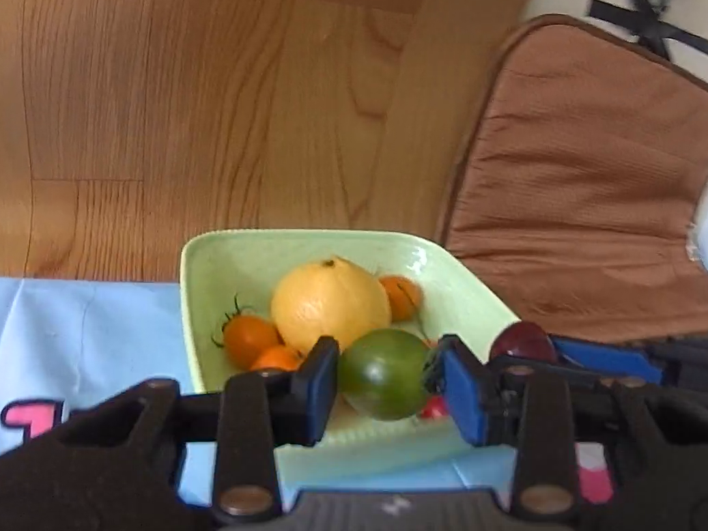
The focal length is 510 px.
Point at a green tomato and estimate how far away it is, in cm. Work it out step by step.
Location: (381, 368)
Edge pixels: (382, 420), (384, 329)
Size in the image = sqrt((384 - 382)**2 + (420 - 329)**2) = 91 px
Actual size ~ 2.8 cm
Depth = focal length * actual size / size in the image = 510 * 2.8 / 91 = 15.7 cm
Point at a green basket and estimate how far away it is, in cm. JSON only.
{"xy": [244, 264], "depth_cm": 30.6}
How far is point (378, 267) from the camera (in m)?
0.343
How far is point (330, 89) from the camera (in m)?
0.351
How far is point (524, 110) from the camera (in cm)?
39.9
